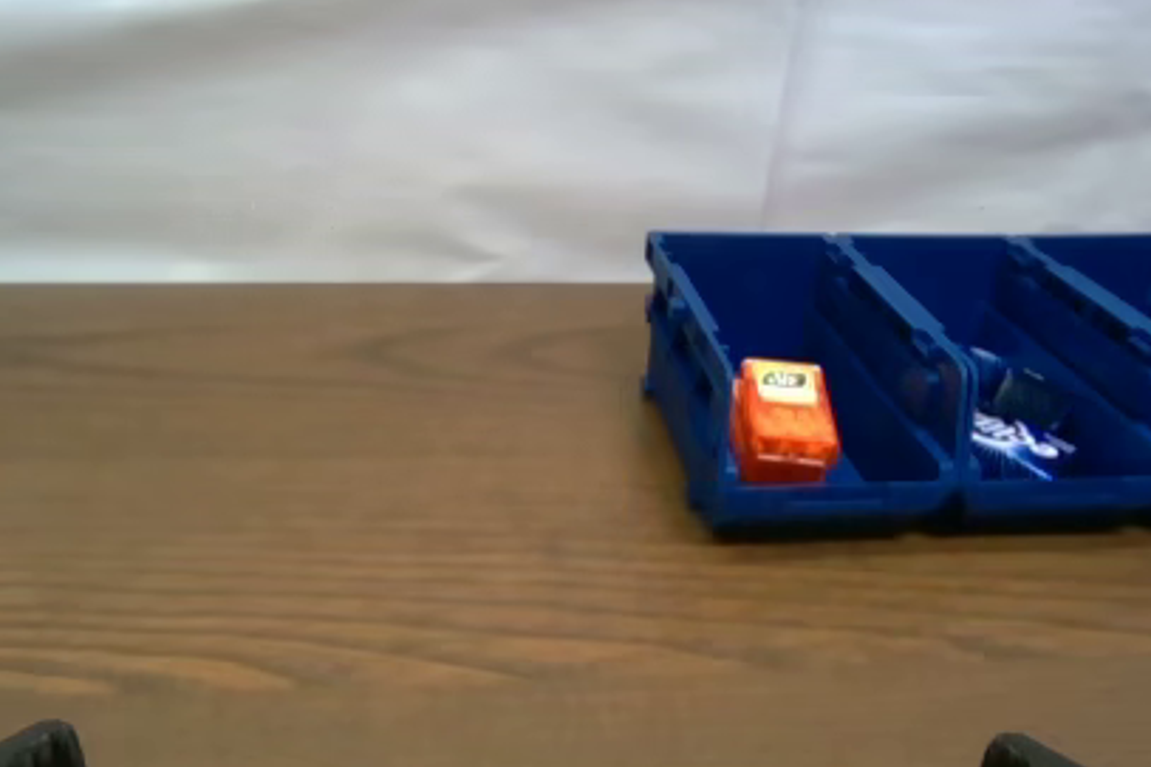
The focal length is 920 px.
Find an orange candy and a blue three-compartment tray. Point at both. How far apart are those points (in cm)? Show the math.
Orange candy: at (787, 437), depth ≈ 37.9 cm
Blue three-compartment tray: at (762, 287), depth ≈ 47.8 cm
Difference across the image ≈ 8.1 cm
Depth difference = 47.8 - 37.9 = 9.9 cm
Distance = sqrt(difference across the image^2 + depth difference^2) = sqrt(8.1^2 + 9.9^2) = 12.8 cm
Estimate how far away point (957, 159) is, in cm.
57.7
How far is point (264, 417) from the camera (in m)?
0.461
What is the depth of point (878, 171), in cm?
57.7
